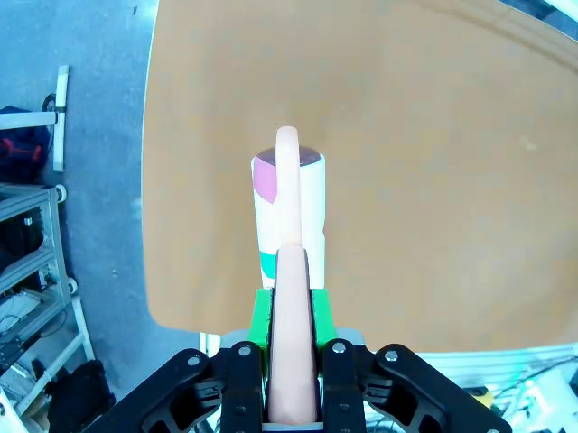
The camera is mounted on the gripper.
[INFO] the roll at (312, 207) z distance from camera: 0.176 meters.
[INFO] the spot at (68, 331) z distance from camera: 1.534 meters.
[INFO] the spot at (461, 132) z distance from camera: 0.409 meters.
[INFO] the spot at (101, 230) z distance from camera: 1.385 meters.
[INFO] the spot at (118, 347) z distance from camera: 1.561 meters.
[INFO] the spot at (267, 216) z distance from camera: 0.181 meters.
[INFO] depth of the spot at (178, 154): 0.438 meters.
